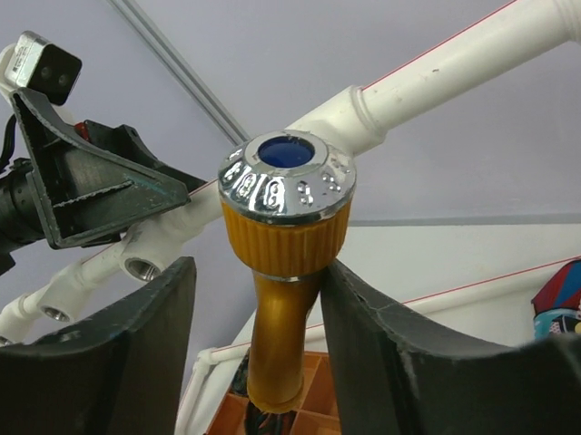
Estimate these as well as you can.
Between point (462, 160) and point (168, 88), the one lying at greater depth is point (168, 88).
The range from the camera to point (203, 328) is 84 centimeters.
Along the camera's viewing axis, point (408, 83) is 19 centimeters out.
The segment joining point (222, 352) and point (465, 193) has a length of 54 centimeters.
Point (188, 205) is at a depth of 27 centimeters.
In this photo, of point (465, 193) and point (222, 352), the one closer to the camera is point (465, 193).
